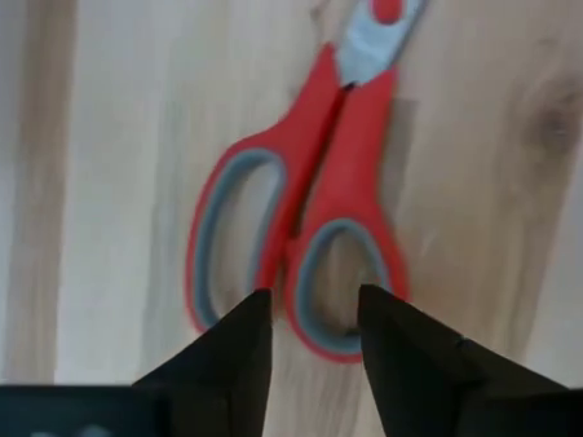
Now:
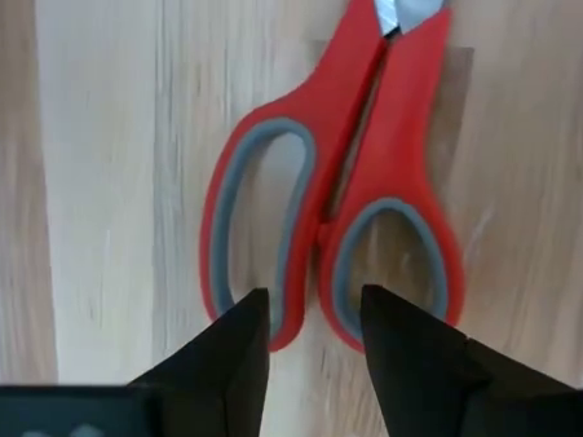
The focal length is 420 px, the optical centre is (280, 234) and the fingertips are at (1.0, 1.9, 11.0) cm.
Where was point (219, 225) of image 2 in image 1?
[203, 239]
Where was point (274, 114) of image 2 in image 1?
[255, 144]
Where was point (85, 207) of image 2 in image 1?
[96, 218]
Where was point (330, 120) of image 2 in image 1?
[298, 151]
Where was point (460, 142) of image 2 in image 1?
[406, 176]
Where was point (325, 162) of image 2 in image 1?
[293, 185]
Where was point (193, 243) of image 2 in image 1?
[181, 255]
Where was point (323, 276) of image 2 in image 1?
[289, 285]
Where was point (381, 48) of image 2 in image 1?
[340, 97]
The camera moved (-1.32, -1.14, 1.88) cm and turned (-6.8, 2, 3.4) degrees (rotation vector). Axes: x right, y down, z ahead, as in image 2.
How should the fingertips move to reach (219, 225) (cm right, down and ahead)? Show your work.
Match in image 1: (203, 239)
Lens distortion: small
With the camera's turn undone = (203, 239) rotated by (6.8, -2, -3.4) degrees = (186, 194)
Shift in x = 186 - 219 = -33 px
Pixels from centre = 186 - 280 = -94 px
Depth = (focal length * move right - pixels from centre * move ahead) / shift = (420 * (-1.32) - (-94) * 1.88) / (-33) = (-554.4 - (-176.72)) / (-33) = -377.68 / (-33) = 11.4 cm
Right of the camera = (x - centre x) * depth / focal length = (219 - 280) * 11.4 / 420 = -1.7 cm
Down from the camera = (y - centre y) * depth / focal length = (225 - 234) * 11.4 / 420 = -0.2 cm
Offset = (right, down, depth) - fingertips = (-1.7, -0.2, 11.4) - (1.0, 1.9, 11.0) = (-2.7, -2.1, 0.4) cm
Between the fingers? no
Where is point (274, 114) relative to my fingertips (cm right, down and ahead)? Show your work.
Match in image 1: (255, 144)
Lens distortion: small
With the camera's turn undone = (255, 144) rotated by (6.8, -2, -3.4) degrees = (232, 92)
Shift in x = 232 - 274 = -42 px
Pixels from centre = 232 - 280 = -48 px
Depth = (focal length * move right - pixels from centre * move ahead) / shift = (420 * (-1.32) - (-48) * 1.88) / (-42) = (-554.4 - (-90.24)) / (-42) = -464.16 / (-42) = 11.1 cm
Right of the camera = (x - centre x) * depth / focal length = (274 - 280) * 11.1 / 420 = -0.2 cm
Down from the camera = (y - centre y) * depth / focal length = (114 - 234) * 11.1 / 420 = -3.2 cm
Offset = (right, down, depth) - fingertips = (-0.2, -3.2, 11.1) - (1.0, 1.9, 11.0) = (-1.2, -5.1, 0.1) cm
Between the fingers? no
